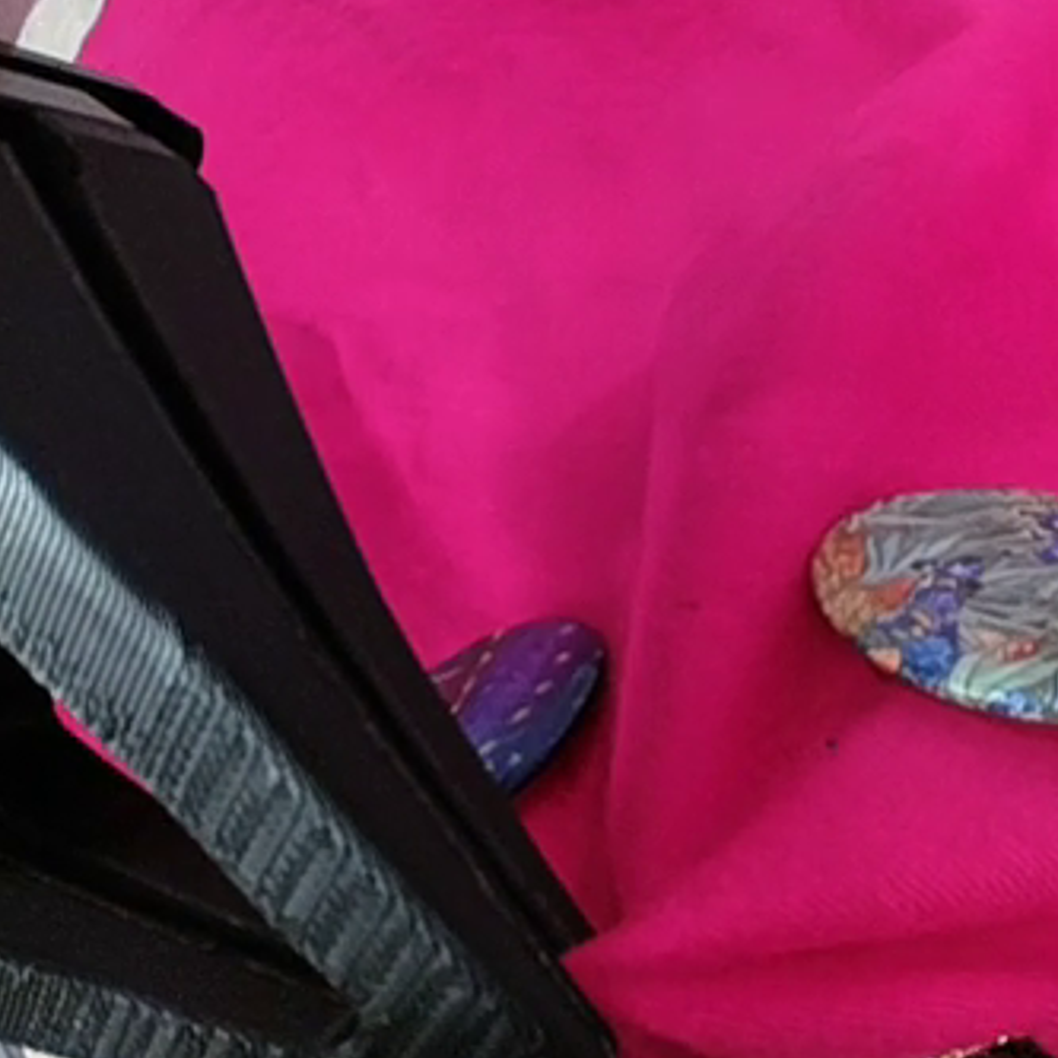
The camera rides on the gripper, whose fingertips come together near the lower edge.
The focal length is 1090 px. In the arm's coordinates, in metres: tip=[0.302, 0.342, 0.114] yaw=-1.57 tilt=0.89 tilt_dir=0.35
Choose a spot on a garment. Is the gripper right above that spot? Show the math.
Garment: pixel (754, 131)
Going straight down, the gripper lands at: (706, 1041)
Offset right in the picture ≈ -0.019 m (measured parallel to the ground, though from here the point appears right of the landing spot)
Offset up in the picture ≈ 0.179 m
Picture right, in the arm's axes = (cos(yaw), sin(yaw)) = (cos(-1.57), sin(-1.57)) = (0.001, -1.000)
Picture up, in the arm's axes = (-sin(yaw), cos(yaw)) = (1.000, 0.001)
Move = offset right · picture right + offset up · picture up = -0.019 · (0.001, -1.000) + 0.179 · (1.000, 0.001) = (0.179, 0.019) m
Target = tip + move = (0.302, 0.342) + (0.179, 0.019) = (0.481, 0.361) m
Distance to move = √(0.179² + 0.019²) = 0.180 m
Lined up (within 0.02 m)? 0.180 ≥ 0.02, so no
